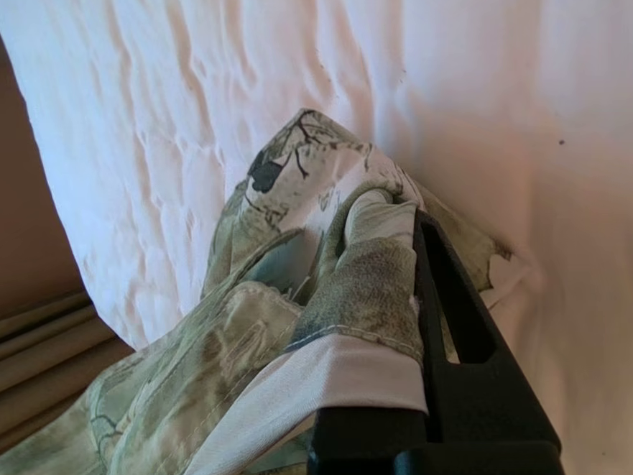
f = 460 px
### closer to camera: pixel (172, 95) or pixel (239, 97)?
pixel (239, 97)

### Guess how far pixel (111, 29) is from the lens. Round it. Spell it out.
forty-one centimetres

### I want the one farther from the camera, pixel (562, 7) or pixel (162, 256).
pixel (162, 256)

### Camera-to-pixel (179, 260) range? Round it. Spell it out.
forty-seven centimetres

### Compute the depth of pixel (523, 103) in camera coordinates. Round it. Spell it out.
sixteen centimetres

